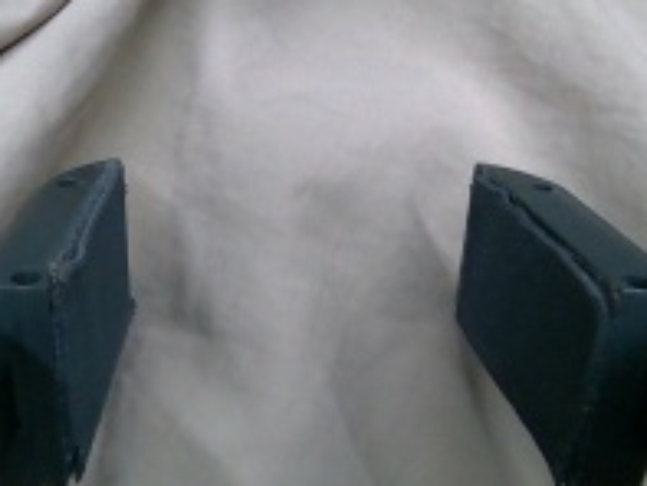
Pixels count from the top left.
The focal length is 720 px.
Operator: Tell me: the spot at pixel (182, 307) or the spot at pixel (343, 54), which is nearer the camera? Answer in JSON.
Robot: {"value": "spot at pixel (182, 307)"}
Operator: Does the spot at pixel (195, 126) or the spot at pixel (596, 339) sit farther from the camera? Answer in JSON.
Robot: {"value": "spot at pixel (195, 126)"}
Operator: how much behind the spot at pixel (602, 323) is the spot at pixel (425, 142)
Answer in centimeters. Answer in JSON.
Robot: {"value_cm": 4.0}
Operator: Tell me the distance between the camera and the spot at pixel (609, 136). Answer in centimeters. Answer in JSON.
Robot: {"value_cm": 10.7}
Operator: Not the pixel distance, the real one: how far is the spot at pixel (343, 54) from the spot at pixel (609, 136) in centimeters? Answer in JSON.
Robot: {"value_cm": 4.6}
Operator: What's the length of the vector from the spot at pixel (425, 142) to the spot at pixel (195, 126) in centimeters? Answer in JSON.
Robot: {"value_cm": 3.8}
